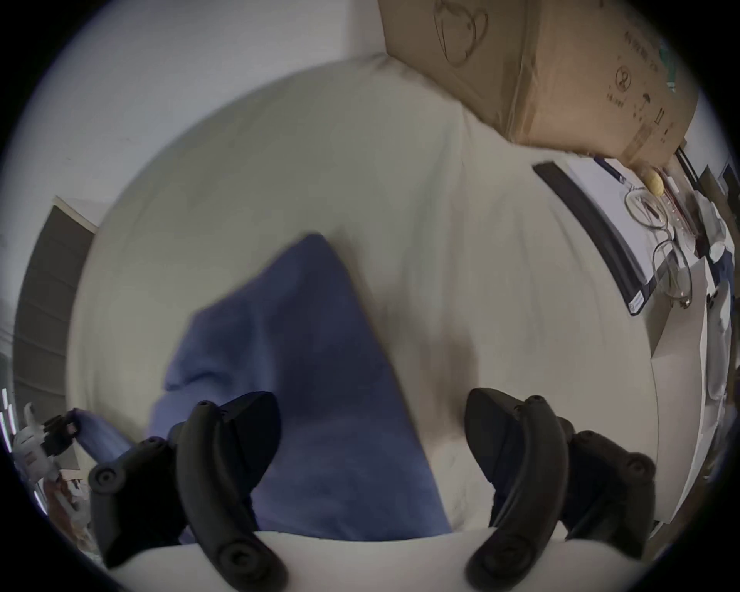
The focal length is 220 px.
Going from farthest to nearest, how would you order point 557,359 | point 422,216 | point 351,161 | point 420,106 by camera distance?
point 420,106
point 351,161
point 422,216
point 557,359

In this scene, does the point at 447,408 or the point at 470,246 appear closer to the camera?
the point at 447,408

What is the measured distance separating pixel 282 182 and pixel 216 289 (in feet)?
0.366

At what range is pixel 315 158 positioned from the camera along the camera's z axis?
0.180 m

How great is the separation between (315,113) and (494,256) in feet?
0.942

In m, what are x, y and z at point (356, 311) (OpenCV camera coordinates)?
(-0.007, 0.008, 0.118)

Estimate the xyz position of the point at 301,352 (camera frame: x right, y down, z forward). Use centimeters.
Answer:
(-3.8, 3.1, 11.6)

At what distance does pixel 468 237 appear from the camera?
12.9 cm

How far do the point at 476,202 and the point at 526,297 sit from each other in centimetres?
7.5

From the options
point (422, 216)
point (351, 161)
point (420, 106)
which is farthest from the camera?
point (420, 106)

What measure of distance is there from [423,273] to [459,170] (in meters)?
0.102

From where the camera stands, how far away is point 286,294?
0.403 ft

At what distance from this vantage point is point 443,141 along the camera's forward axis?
0.167 m

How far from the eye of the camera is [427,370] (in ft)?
0.352

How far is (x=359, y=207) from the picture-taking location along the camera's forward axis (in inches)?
5.88

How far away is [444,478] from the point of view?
0.086m

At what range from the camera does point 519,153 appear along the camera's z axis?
154 millimetres

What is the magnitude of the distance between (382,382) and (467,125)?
10.23 inches

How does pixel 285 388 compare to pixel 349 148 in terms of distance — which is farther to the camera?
pixel 349 148

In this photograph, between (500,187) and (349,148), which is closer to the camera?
(500,187)

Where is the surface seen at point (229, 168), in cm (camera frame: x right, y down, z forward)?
(-17.7, -16.1, 20.8)

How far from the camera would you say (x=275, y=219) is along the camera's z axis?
0.519ft

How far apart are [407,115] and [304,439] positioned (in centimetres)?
31.0
